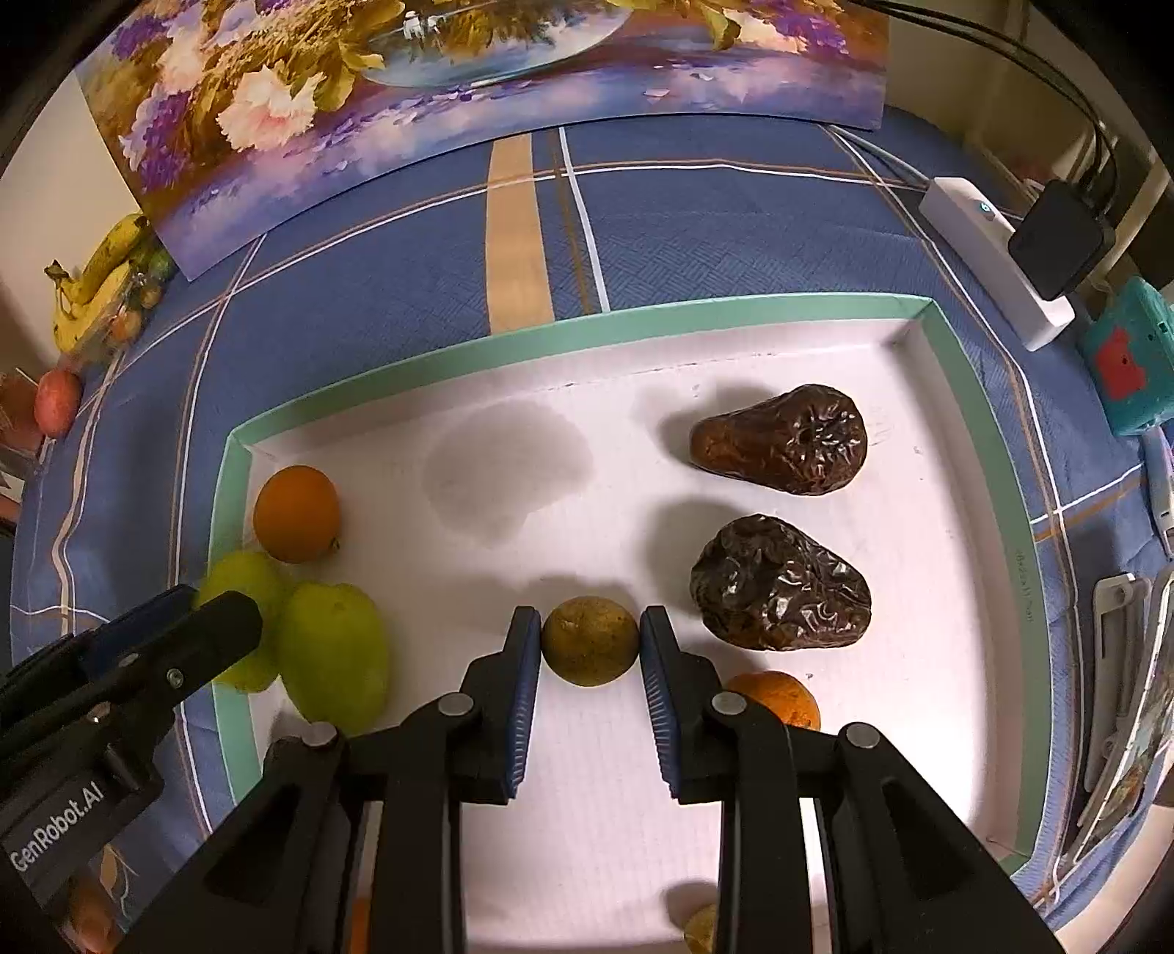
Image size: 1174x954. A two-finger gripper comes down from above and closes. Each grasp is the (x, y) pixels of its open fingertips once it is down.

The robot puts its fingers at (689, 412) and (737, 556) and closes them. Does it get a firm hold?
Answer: No

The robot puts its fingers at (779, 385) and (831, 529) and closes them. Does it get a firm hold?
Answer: Yes

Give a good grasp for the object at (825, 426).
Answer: [[760, 393], [815, 529]]

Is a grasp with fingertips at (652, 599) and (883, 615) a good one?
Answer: Yes

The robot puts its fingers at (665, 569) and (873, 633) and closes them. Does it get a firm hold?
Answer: Yes

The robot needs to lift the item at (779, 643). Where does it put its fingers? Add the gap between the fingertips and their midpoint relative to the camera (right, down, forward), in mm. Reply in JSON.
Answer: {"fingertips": [[637, 597], [892, 568]], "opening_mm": 84, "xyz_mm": [57, 24, 122]}

